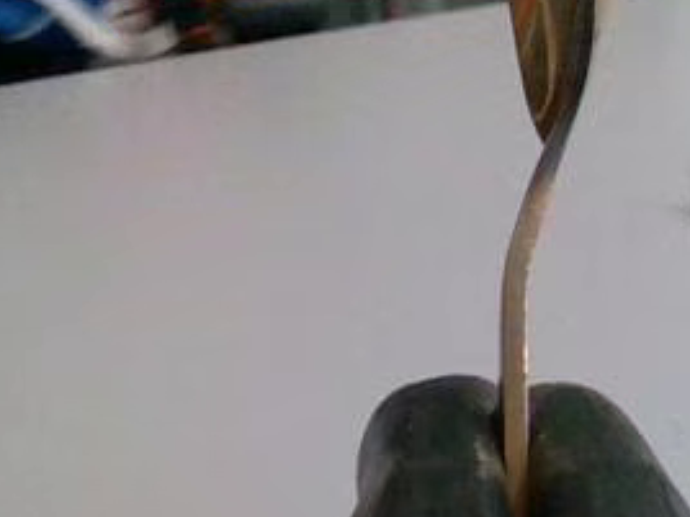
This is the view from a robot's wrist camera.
Less than 20 cm between the lens and pixel <472, 502>? True or false?
true
How much distance separates the camera from pixel <117, 9>? (in cm)
95.3
Distance from camera: which is greater, pixel <562, 57> or pixel <19, 75>?
pixel <19, 75>
Less than 69 cm between the lens and pixel <225, 24>? True or false?
false
What's the range from the camera to pixel <93, 459>? (in cm)
34.4
